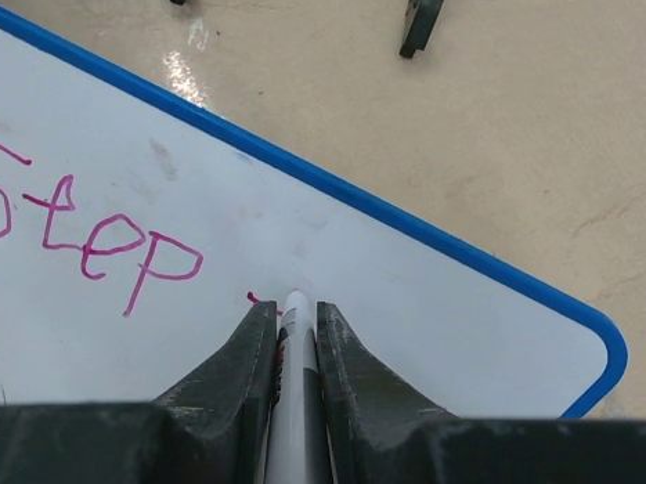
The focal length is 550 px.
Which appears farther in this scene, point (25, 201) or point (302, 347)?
point (25, 201)

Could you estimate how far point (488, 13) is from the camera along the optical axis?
36.0 cm

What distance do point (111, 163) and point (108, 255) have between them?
0.132 feet

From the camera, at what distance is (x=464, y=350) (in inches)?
7.62

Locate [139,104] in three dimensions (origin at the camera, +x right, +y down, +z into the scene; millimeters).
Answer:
(-62, -46, 180)

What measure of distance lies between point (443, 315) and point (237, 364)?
0.348 ft

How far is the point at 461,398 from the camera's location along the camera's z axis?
0.655 feet

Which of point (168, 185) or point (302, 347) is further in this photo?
point (168, 185)

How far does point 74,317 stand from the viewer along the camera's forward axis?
8.88 inches

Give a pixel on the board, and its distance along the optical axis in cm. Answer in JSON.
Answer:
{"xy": [264, 226], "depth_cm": 19.1}

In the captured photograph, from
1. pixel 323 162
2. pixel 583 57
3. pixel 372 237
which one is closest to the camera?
pixel 372 237

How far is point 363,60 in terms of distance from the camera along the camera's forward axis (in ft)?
1.132

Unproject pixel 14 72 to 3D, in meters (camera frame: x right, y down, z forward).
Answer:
(-0.106, -0.058, 0.183)

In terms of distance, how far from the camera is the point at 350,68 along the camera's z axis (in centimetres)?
34.3

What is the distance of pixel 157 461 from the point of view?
3.8cm

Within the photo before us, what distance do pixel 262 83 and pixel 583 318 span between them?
0.761ft

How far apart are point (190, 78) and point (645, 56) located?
0.967 ft

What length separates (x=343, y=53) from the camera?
345 millimetres
